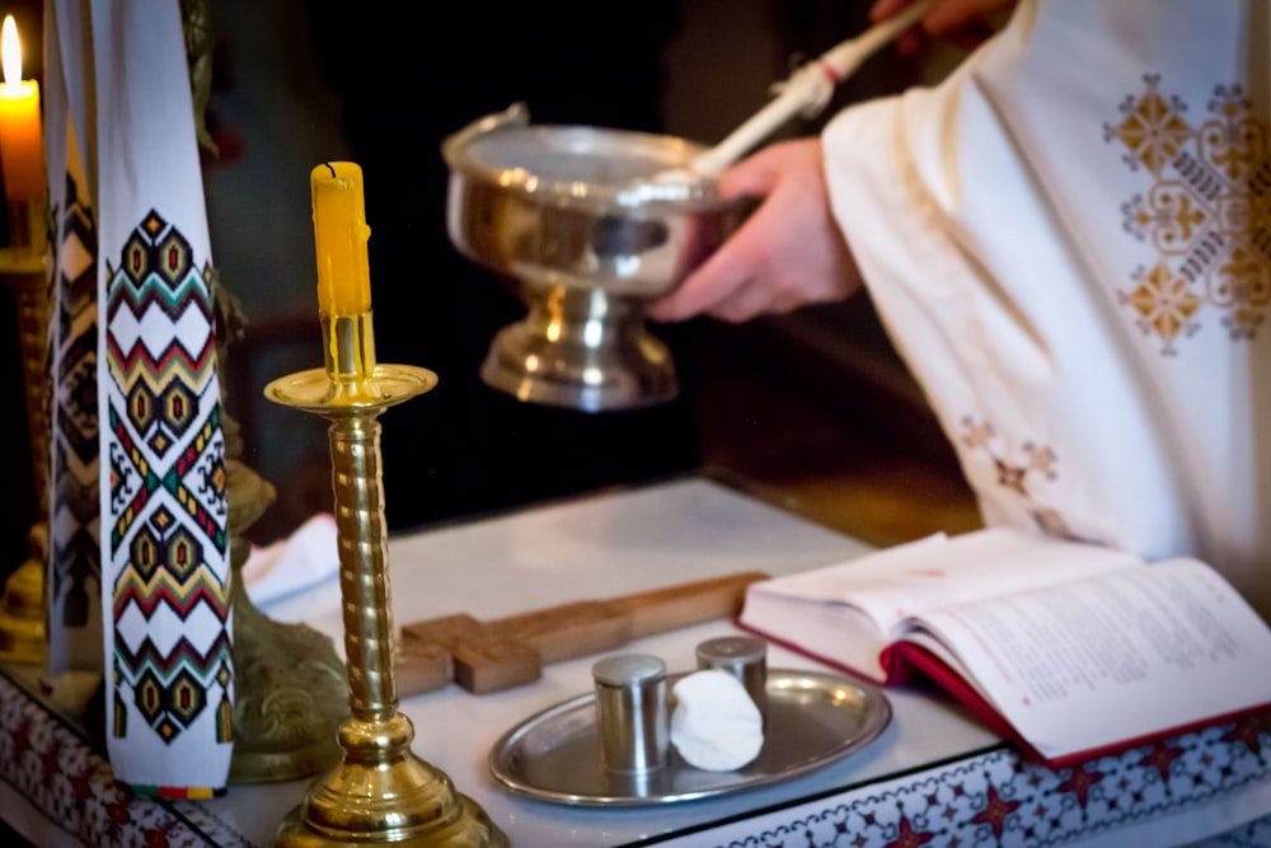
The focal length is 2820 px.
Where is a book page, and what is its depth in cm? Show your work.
Location: (950, 574)
Edges: (747, 593), (1133, 554)
Span in the image = sqrt((1133 - 747)^2 + (593 - 554)^2) = 388 px
Actual span: about 23.0 cm
Distance = focal length * actual span / span in the image = 2820 * 23.0 / 388 = 167.2 cm
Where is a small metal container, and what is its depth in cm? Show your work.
Location: (632, 711)
Edges: (627, 654), (636, 771)
Span in the image = sqrt((636 - 627)^2 + (771 - 654)^2) = 117 px
Actual span: about 6.1 cm
Distance = focal length * actual span / span in the image = 2820 * 6.1 / 117 = 147.0 cm
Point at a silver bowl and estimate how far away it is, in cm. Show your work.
Location: (582, 251)
Edges: (524, 108), (623, 408)
Span in the image = sqrt((623 - 524)^2 + (408 - 108)^2) = 316 px
Actual span: about 20.7 cm
Distance = focal length * actual span / span in the image = 2820 * 20.7 / 316 = 184.7 cm
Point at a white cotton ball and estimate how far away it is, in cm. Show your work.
Location: (716, 721)
Edges: (693, 673), (736, 768)
Span in the image = sqrt((736 - 693)^2 + (768 - 673)^2) = 104 px
Actual span: about 5.4 cm
Distance = focal length * actual span / span in the image = 2820 * 5.4 / 104 = 146.4 cm
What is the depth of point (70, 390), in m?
1.50
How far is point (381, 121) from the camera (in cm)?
205.9
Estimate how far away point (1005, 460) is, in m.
1.75
